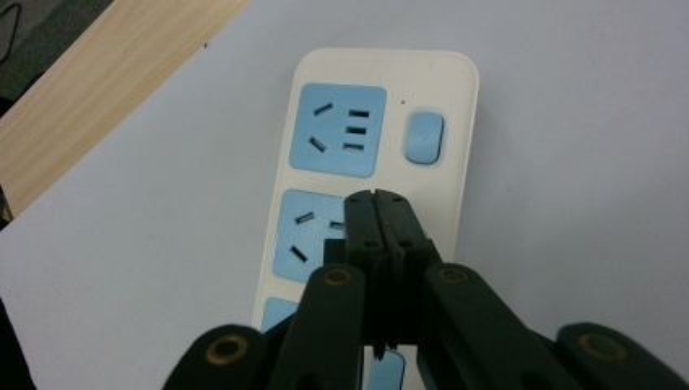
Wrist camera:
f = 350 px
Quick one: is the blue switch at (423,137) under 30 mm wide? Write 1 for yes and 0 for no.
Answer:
1
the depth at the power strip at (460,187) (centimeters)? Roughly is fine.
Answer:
Close to 12 cm.
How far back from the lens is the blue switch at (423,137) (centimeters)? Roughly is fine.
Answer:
Approximately 12 cm.
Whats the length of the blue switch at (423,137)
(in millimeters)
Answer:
Maybe 19 mm.
